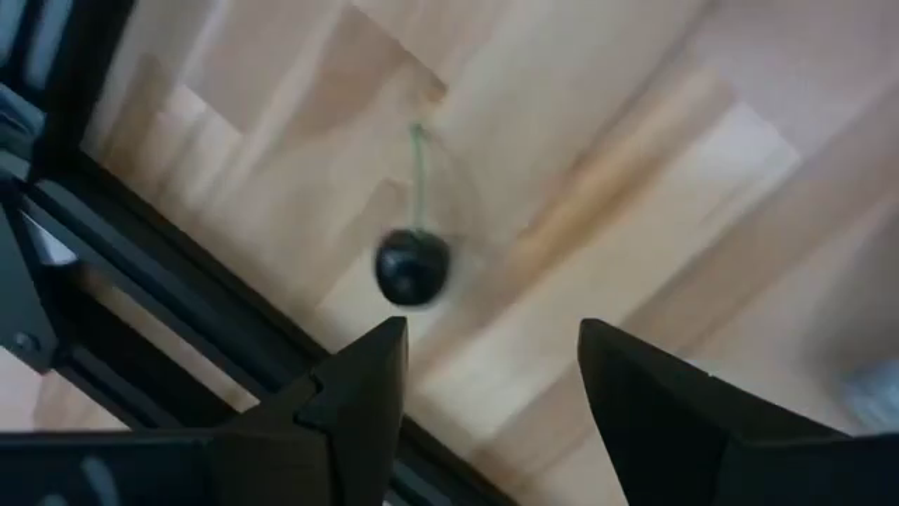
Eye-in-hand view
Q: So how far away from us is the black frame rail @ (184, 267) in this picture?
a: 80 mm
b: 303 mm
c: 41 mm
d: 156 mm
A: d: 156 mm
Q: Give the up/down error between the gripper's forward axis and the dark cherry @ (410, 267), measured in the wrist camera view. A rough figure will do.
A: Up 3 mm.
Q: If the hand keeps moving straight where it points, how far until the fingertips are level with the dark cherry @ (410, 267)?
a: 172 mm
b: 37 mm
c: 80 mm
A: b: 37 mm
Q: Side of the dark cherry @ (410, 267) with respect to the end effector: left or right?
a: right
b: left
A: b: left
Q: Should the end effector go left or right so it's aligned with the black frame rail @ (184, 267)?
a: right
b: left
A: b: left
